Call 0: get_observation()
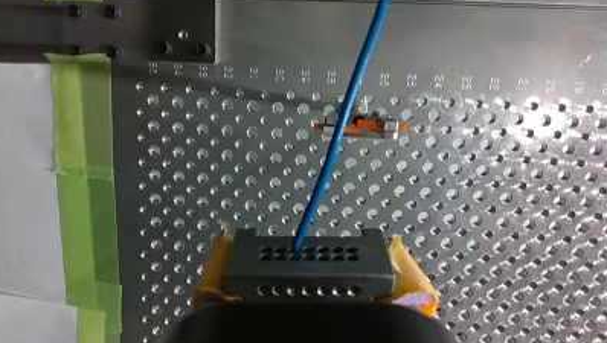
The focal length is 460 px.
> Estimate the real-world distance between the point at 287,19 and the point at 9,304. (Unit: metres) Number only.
0.352
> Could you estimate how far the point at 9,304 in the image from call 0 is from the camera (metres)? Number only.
0.413
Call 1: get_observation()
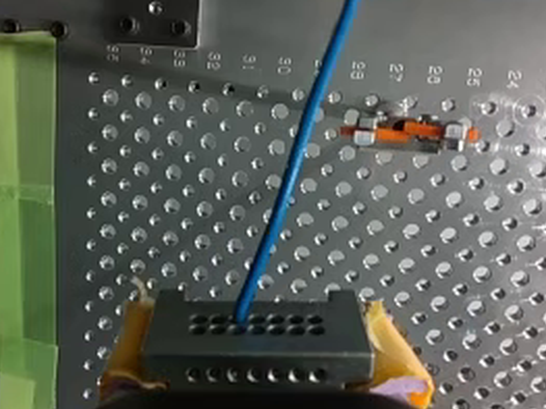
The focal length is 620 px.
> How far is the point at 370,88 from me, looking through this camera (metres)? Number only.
0.344
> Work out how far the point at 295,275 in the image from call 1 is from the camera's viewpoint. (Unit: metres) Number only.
0.366
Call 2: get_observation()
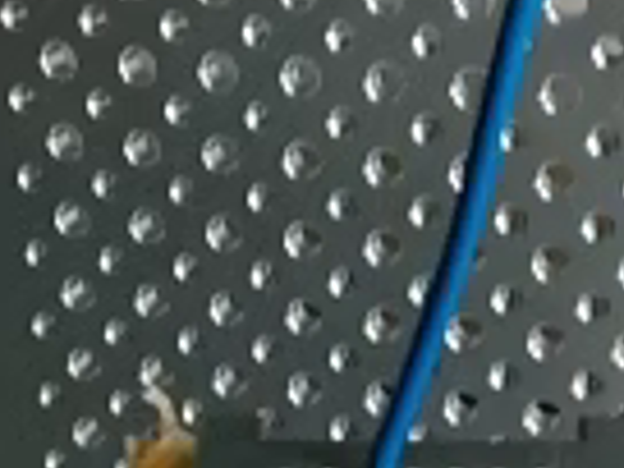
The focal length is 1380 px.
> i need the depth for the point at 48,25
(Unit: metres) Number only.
0.332
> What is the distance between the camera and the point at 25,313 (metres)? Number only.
0.361
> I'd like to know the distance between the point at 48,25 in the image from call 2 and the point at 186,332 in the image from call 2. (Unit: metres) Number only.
0.082
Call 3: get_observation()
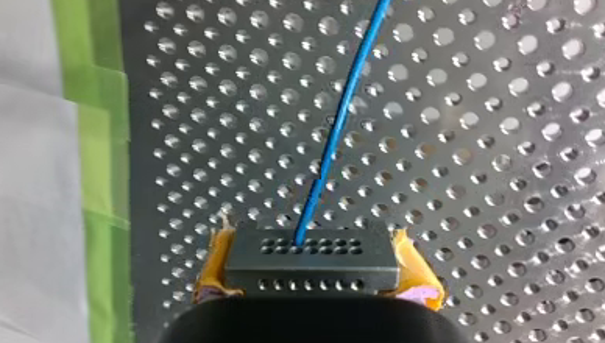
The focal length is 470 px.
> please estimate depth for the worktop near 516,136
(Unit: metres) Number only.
0.244
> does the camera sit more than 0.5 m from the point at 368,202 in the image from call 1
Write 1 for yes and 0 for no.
0
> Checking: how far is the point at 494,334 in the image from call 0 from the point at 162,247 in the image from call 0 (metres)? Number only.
0.287
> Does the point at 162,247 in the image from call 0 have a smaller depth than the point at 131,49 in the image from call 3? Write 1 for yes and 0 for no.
0
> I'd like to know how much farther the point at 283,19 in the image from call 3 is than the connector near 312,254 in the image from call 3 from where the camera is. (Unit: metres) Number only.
0.140
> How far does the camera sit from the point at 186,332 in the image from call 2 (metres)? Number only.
0.350
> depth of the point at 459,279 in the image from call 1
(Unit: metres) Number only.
0.354
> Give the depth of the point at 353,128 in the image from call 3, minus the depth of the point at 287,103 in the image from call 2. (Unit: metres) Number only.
-0.052
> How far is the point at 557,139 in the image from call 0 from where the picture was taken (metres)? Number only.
0.346
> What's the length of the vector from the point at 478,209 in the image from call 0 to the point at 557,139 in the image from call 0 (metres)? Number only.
0.077
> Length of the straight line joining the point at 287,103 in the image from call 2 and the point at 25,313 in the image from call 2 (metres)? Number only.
0.094
